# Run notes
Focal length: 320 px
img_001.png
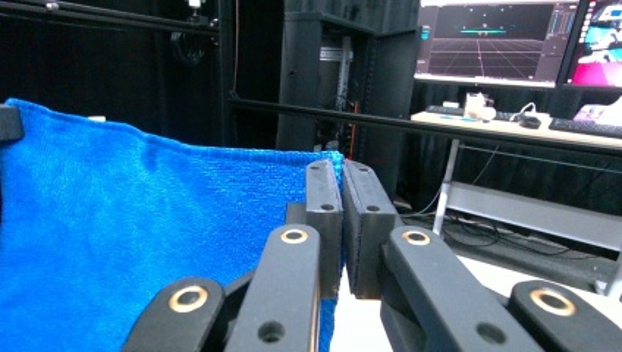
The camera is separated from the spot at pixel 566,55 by 1.3 meters.
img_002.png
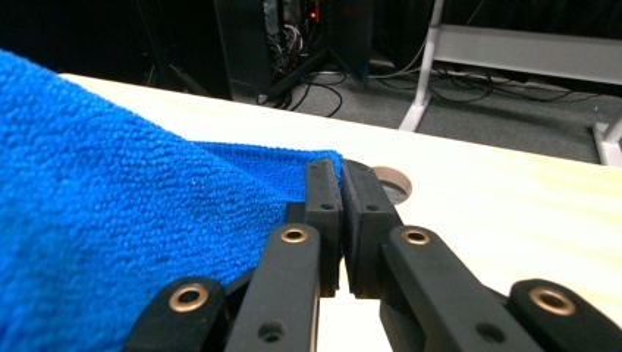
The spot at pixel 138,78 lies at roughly 1.4 meters from the camera.
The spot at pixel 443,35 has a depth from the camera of 1.3 meters.
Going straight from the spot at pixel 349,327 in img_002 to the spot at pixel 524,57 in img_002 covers 1.4 meters.
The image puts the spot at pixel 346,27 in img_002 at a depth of 1.5 meters.
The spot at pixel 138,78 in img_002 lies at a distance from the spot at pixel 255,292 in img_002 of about 1.6 meters.
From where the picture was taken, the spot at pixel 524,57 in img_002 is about 1.2 meters away.
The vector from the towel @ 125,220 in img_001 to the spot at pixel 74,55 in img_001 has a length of 1.2 meters.
